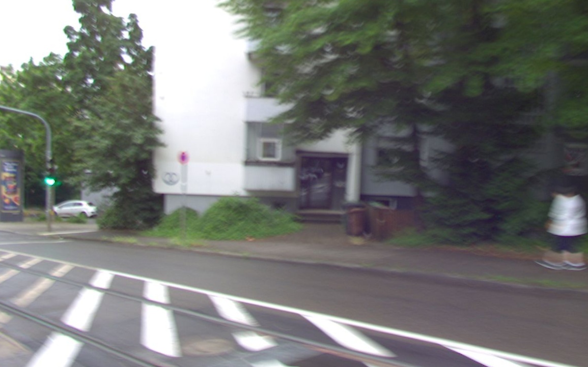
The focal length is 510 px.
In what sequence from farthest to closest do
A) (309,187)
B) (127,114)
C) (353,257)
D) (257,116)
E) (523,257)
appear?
(309,187) > (127,114) > (257,116) > (353,257) > (523,257)

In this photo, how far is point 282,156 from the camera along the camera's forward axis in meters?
21.3

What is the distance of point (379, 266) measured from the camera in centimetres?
1036

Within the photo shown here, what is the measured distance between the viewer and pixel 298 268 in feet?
35.6

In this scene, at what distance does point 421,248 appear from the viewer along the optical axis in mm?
12559

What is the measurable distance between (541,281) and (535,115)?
13.7 feet

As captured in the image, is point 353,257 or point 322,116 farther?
point 322,116

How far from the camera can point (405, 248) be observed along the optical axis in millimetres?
12658

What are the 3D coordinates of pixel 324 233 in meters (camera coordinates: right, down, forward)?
(1.05, 1.68, 17.47)

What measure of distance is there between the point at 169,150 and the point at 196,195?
2.21 metres

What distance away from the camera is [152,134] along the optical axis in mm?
21145

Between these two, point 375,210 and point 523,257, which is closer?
point 523,257

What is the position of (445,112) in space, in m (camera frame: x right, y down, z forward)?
(3.63, -1.66, 11.92)

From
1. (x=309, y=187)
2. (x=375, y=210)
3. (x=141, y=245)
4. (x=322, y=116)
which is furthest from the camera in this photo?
(x=309, y=187)

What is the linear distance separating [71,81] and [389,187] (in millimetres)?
18545

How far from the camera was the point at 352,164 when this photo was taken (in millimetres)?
21036

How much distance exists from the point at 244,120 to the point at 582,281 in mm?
16667

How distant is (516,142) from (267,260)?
669cm

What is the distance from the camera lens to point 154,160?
885 inches

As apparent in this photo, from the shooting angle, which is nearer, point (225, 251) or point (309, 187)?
point (225, 251)

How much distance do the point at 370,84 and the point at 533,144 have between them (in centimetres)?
465

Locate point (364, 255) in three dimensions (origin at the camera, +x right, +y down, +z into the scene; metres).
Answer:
(1.68, 1.67, 11.89)

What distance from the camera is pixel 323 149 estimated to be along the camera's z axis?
73.3 feet
